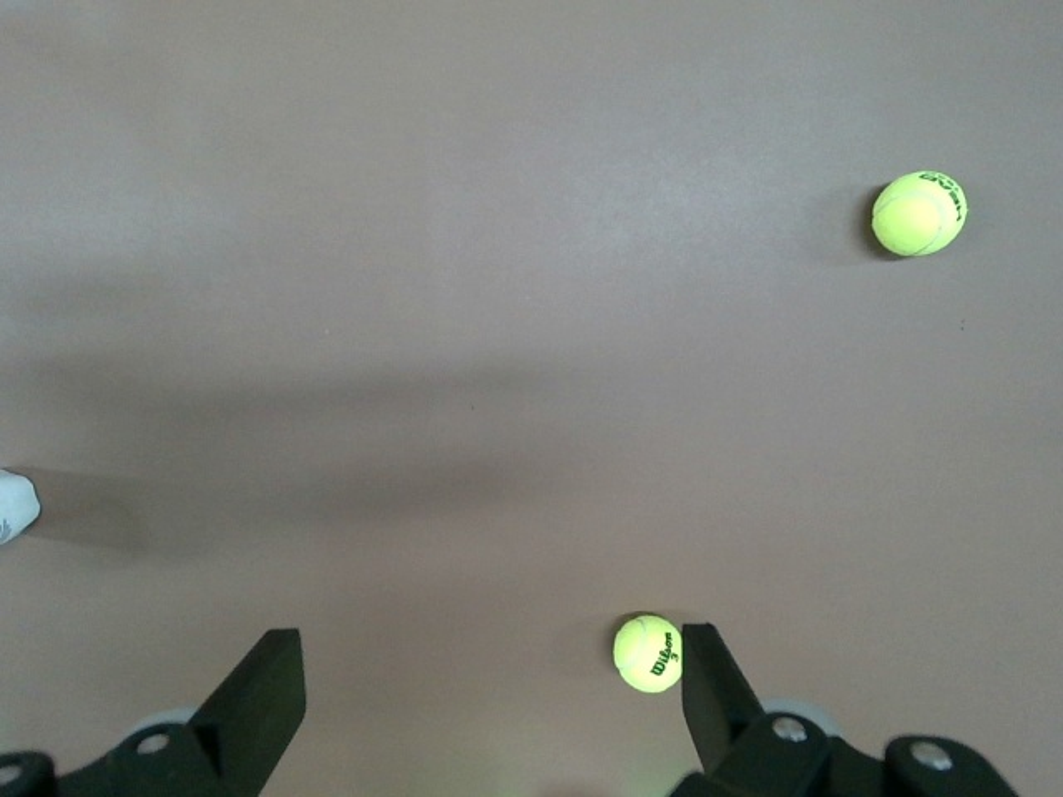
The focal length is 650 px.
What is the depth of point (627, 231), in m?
0.57
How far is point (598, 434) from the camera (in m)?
0.61
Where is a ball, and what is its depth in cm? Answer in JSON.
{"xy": [920, 211], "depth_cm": 50.7}
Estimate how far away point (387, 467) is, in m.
0.63
